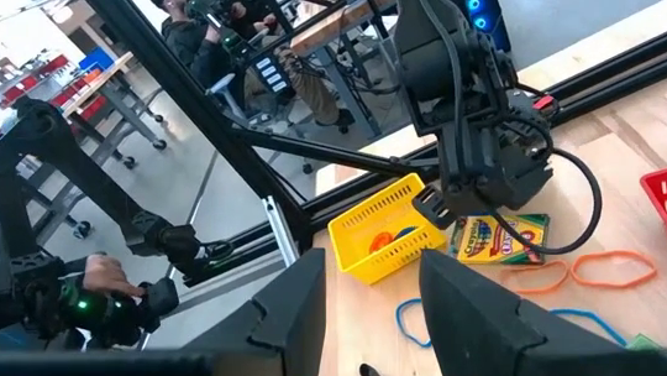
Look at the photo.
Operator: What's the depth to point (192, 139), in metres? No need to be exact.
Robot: About 4.57 m from the camera.
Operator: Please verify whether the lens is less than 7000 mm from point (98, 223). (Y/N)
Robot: Y
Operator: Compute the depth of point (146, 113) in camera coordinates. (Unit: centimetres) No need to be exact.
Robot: It's roughly 493 cm from the lens.
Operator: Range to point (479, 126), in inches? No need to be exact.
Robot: Its depth is about 14 in.
